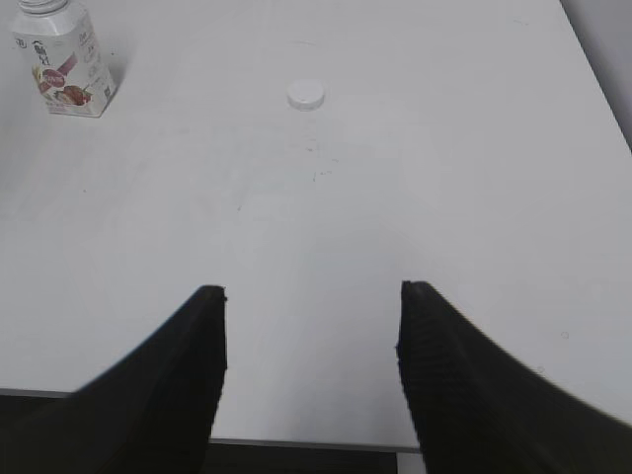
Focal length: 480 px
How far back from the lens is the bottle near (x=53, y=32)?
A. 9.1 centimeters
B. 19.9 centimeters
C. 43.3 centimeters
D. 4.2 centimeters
C.
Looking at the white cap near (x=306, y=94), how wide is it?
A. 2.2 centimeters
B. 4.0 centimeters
B.
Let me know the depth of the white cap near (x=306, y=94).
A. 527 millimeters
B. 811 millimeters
A.
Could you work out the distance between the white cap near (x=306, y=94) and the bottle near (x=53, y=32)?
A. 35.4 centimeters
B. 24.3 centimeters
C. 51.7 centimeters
B.
